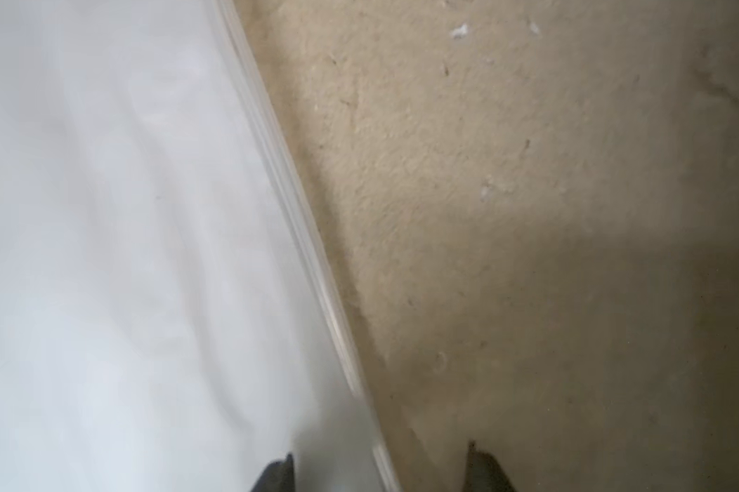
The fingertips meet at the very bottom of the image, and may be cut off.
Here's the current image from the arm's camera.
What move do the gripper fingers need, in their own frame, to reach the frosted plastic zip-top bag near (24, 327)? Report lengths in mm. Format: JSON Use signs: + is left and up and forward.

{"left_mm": 77, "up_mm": 22, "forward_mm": 19}

